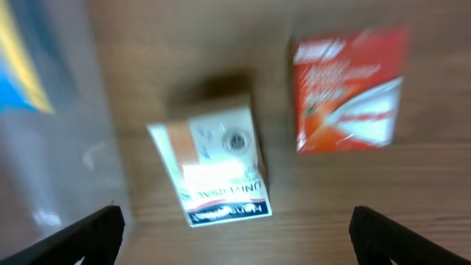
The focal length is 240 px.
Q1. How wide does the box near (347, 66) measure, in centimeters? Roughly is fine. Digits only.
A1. 7

